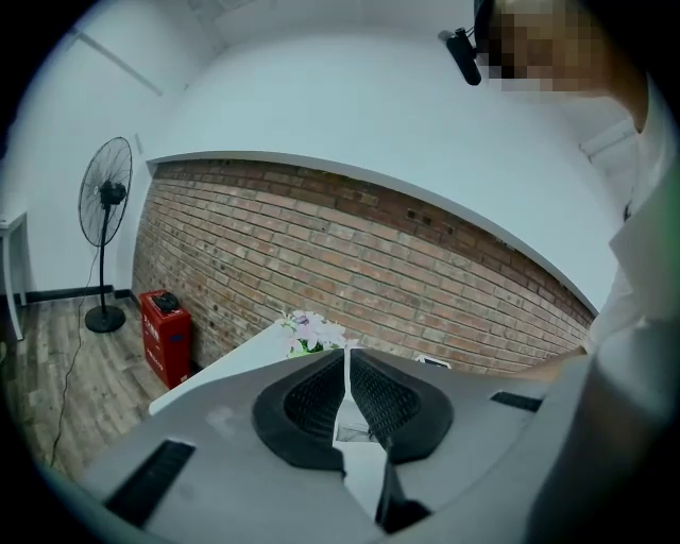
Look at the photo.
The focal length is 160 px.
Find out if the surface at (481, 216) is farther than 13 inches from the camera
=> yes
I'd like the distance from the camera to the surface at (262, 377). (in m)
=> 0.067 meters
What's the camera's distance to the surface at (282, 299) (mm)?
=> 709 millimeters
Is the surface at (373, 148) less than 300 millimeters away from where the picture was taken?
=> no
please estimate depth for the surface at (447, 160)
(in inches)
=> 18.7 inches
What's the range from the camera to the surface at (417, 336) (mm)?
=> 642 millimeters
